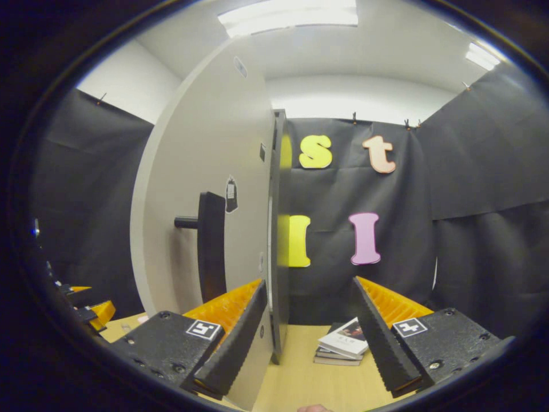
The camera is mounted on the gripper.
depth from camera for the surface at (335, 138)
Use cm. 101.1
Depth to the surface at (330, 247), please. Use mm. 868
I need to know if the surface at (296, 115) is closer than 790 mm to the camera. No
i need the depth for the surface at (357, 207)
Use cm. 87.3
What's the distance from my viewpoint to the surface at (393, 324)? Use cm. 5.7
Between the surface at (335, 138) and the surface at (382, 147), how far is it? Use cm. 28.9
